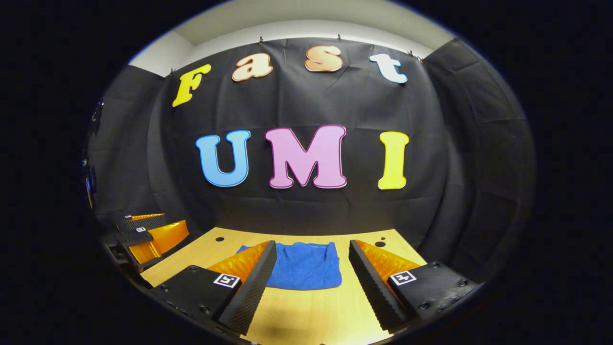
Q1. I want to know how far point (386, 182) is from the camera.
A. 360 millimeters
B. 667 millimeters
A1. B

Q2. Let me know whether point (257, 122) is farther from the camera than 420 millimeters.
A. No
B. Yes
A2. B

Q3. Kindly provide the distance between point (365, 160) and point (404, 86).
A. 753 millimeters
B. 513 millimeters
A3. B

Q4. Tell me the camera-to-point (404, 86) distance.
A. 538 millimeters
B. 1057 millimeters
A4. A

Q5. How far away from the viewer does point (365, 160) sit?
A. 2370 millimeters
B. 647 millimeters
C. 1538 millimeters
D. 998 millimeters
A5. B

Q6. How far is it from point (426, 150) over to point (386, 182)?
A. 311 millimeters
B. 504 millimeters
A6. A

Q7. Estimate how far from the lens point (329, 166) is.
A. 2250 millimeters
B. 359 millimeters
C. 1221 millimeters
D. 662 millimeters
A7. D

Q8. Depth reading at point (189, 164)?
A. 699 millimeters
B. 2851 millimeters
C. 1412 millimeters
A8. A

